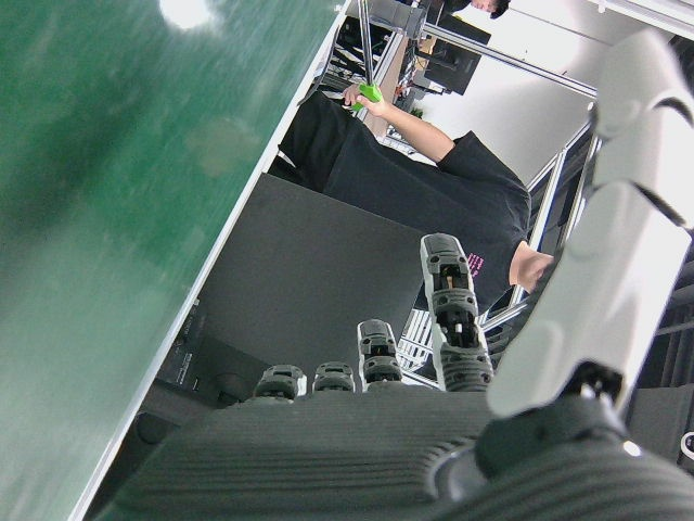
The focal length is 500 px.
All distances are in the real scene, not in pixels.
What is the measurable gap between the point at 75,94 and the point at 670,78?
4.30 inches

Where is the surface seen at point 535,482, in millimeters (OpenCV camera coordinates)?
(24, 28, 64)

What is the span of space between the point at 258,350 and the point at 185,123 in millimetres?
466

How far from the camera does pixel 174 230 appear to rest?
0.627 feet

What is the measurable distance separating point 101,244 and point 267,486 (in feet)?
0.308

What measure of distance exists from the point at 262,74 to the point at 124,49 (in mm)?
110

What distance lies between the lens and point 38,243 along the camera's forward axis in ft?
0.361

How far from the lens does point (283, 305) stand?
1.947 ft

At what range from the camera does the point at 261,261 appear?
599 millimetres

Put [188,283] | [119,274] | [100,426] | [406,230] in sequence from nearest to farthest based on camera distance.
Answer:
[119,274], [100,426], [188,283], [406,230]

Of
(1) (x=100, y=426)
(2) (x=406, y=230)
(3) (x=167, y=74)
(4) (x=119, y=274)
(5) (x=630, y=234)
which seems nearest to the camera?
(5) (x=630, y=234)

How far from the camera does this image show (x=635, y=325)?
71 mm

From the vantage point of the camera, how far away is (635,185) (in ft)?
0.248

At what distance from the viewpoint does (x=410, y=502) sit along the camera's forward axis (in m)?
0.070

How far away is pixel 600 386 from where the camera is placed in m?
0.072

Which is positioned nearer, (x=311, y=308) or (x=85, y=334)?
(x=85, y=334)

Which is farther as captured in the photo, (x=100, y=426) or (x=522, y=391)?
(x=100, y=426)

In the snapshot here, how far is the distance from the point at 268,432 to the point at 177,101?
4.12 inches

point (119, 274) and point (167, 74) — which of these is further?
point (119, 274)

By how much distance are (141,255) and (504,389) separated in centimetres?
13.4

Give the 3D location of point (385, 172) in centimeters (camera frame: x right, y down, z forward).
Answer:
(11.3, -28.0, 153.1)

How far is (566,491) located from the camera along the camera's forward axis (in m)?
0.062

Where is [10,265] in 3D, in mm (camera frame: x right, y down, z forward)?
(-70, 0, 104)
